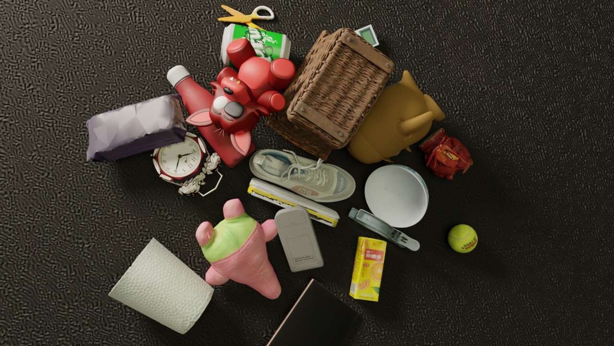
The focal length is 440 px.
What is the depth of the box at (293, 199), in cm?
95.4
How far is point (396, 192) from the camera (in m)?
0.942
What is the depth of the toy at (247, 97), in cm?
85.6
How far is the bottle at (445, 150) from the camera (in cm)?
100.3
